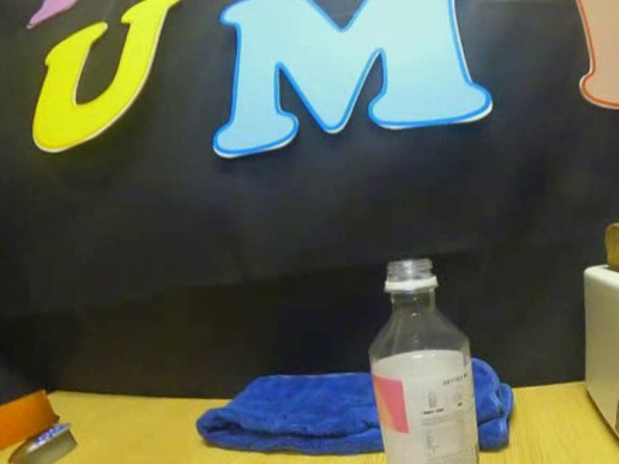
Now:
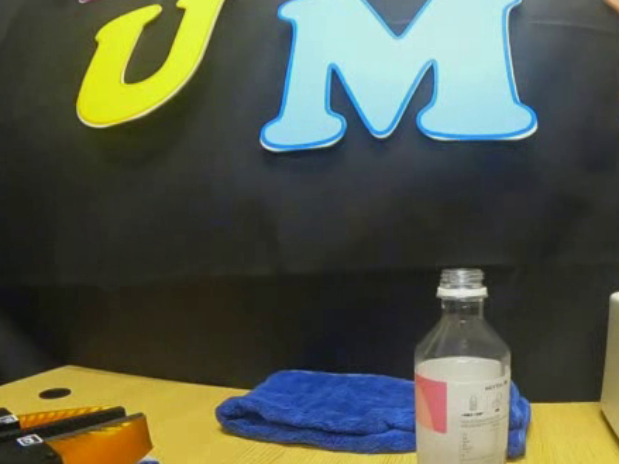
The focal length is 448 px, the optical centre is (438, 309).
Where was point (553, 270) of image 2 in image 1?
[522, 251]
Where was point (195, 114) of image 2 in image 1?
[148, 128]
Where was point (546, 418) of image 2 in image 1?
[530, 403]
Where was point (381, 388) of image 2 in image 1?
[360, 387]
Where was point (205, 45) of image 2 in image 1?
[151, 58]
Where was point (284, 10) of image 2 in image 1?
[227, 15]
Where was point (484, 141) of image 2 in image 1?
[439, 126]
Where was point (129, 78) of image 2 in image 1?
[80, 98]
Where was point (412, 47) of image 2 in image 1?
[358, 38]
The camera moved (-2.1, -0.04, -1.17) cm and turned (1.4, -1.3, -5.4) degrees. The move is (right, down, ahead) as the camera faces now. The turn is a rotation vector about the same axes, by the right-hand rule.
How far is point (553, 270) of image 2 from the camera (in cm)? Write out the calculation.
Match in image 1: (522, 251)
Lens distortion: too large to triangulate
Estimated depth ≈ 50.0 cm
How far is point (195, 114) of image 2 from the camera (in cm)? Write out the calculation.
Match in image 1: (148, 128)
Lens distortion: too large to triangulate
Estimated depth ≈ 49.7 cm
